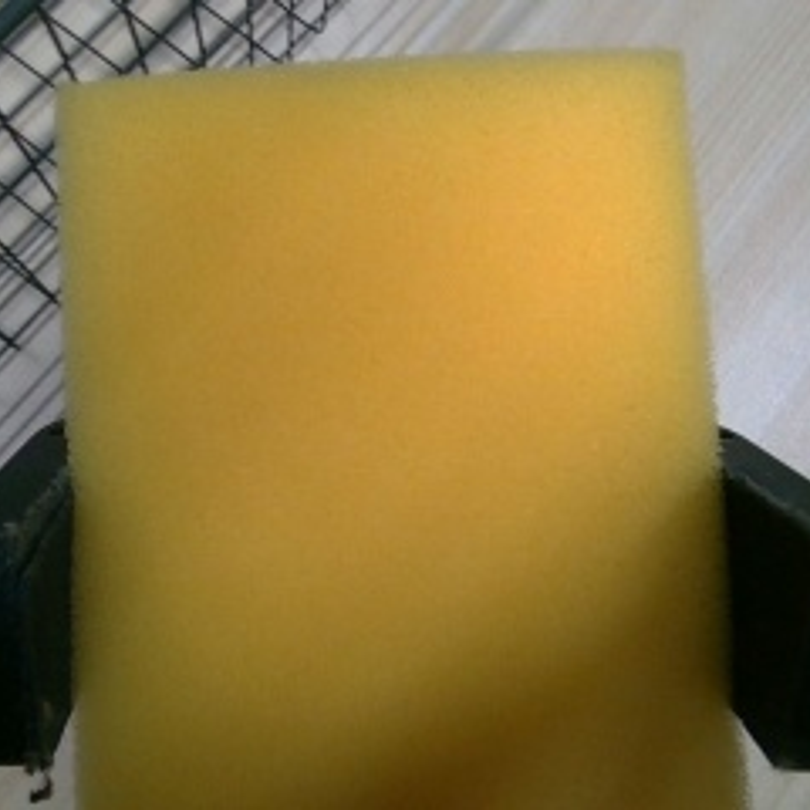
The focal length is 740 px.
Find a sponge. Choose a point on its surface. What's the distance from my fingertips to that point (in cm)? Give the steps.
Where the fingertips would meet: pixel (376, 454), depth: about 11.4 cm
Sponge: pixel (383, 420), depth: about 7.2 cm
Forward = object depth - fingertip depth = 7.2 - 11.4 = -4.2 cm
Right of the fingertips: about -0.3 cm
Down from the fingertips: about -0.6 cm
Total distance = sqrt(forward^2 + right^2 + down^2) = sqrt((-4.2)^2 + (-0.3)^2 + (-0.6)^2) = 4.3 cm
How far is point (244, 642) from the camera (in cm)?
7.2
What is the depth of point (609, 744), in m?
0.073
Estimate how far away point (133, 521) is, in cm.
7.4
